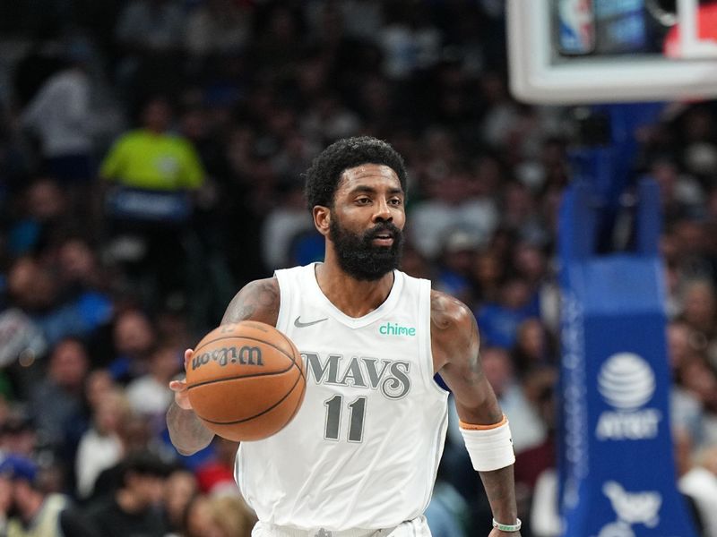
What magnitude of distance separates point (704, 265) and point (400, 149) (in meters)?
3.27

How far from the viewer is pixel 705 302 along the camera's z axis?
18.8 m

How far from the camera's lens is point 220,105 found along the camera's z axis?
23359mm

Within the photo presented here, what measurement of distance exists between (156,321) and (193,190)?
8.20 feet

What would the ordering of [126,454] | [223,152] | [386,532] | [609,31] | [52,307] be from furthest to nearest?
[223,152]
[52,307]
[126,454]
[609,31]
[386,532]

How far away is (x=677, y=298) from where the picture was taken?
19.6m

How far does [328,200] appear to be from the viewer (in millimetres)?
8703

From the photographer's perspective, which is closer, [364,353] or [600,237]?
[364,353]

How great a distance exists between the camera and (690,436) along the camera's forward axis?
16781 millimetres

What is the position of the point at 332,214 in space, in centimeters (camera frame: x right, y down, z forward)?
(-8, -17, 861)

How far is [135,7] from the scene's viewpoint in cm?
2397

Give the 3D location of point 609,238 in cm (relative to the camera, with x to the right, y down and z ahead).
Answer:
(128, -15, 1366)

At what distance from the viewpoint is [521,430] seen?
1686cm

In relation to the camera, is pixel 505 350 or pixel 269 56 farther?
pixel 269 56

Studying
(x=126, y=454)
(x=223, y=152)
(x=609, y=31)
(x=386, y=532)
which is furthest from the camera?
(x=223, y=152)

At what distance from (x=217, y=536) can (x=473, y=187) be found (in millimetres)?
8072

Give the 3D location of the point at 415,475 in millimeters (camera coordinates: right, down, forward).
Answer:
(179, 652, 8437)

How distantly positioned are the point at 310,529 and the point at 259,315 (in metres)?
0.70

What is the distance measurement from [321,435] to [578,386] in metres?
4.83

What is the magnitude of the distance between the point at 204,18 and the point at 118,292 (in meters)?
5.46

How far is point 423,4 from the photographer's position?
2591 centimetres

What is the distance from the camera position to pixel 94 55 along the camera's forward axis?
924 inches
